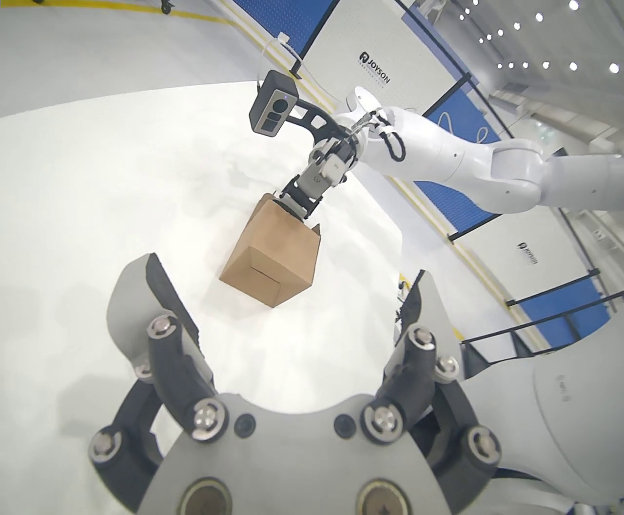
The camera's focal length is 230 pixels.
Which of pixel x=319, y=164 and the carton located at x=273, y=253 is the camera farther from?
pixel x=319, y=164

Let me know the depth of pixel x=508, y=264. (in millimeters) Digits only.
2917

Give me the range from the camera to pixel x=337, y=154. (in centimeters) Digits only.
27.0

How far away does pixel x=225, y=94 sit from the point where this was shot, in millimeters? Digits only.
467

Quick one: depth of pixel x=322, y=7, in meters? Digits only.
2.155

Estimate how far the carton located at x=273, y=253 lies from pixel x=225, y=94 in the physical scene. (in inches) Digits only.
16.7

